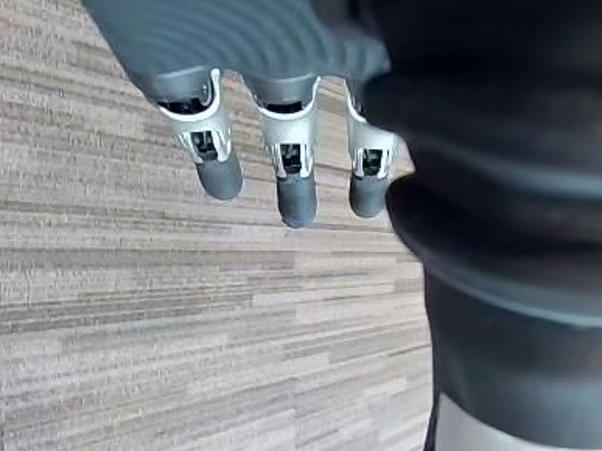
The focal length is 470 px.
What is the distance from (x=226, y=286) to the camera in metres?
0.74

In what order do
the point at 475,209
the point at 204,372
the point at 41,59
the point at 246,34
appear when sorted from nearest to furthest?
the point at 475,209 → the point at 246,34 → the point at 41,59 → the point at 204,372

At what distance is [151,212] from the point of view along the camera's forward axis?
658 mm

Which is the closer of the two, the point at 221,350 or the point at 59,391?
the point at 59,391

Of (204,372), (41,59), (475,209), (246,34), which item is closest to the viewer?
(475,209)

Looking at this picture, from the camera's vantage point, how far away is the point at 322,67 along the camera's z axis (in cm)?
9.3

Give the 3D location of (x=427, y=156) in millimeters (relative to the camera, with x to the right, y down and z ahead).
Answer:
(18, -10, 67)

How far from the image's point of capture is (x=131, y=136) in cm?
63.6

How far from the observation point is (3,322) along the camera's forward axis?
1.808 ft

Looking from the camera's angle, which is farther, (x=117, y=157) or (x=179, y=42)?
(x=117, y=157)

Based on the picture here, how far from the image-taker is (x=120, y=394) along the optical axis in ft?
2.08

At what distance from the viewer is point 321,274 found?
0.87m

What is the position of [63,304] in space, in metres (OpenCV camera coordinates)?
(-0.279, 0.096, 0.588)

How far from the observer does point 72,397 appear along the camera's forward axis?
1.955 ft

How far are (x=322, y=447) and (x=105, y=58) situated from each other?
726 millimetres

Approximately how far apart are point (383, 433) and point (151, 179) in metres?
0.72

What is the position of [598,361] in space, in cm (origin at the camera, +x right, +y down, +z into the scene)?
(4.1, 1.9, 5.8)

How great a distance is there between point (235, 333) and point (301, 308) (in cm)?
13.7

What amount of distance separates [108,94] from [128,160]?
0.262 feet

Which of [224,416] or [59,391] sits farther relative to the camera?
[224,416]

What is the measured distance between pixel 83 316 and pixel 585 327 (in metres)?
0.63

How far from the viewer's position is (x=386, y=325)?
0.99 metres

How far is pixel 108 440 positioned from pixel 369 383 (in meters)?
0.52
